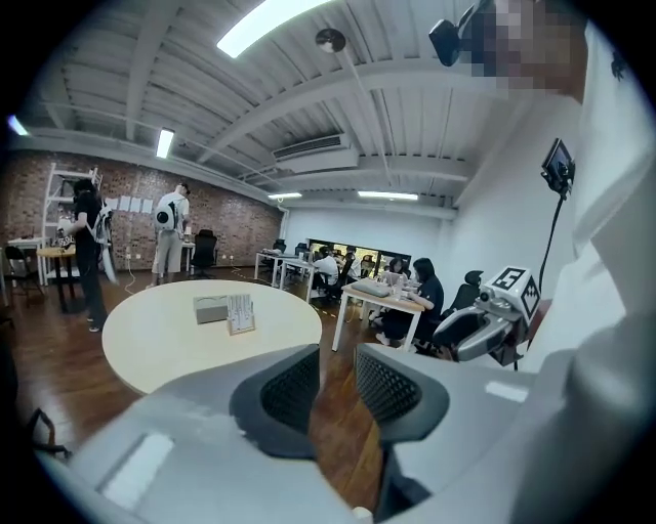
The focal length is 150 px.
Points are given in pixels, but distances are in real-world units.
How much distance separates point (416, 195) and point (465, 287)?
172.3 centimetres

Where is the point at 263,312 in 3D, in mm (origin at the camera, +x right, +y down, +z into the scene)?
(-323, 224, 679)

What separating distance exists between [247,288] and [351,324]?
1744 mm

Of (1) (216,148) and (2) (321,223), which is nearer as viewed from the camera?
(1) (216,148)

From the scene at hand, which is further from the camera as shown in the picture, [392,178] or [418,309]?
[392,178]

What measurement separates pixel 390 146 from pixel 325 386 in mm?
3126

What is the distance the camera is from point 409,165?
2.026 m

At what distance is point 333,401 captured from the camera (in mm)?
931

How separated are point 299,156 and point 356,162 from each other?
37.80 inches

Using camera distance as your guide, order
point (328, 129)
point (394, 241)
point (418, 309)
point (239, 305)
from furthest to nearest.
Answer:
point (394, 241)
point (328, 129)
point (418, 309)
point (239, 305)

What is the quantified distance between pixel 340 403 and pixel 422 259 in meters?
1.502

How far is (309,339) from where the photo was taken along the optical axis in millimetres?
556

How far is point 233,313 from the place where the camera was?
0.456 m

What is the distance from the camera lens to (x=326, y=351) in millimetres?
1545

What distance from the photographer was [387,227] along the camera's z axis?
12.434ft

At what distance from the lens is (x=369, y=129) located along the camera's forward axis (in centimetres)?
172.5

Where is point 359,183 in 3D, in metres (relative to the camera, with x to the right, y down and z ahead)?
(0.649, -1.986, 3.472)

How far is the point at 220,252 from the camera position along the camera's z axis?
12.435 ft

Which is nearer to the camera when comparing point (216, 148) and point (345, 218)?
point (216, 148)

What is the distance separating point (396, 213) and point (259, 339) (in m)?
4.023

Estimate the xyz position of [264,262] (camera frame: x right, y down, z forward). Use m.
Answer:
(-1.912, -0.081, 4.187)

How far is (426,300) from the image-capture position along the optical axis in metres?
1.247

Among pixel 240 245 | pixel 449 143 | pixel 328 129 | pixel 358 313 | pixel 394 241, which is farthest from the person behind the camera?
pixel 240 245
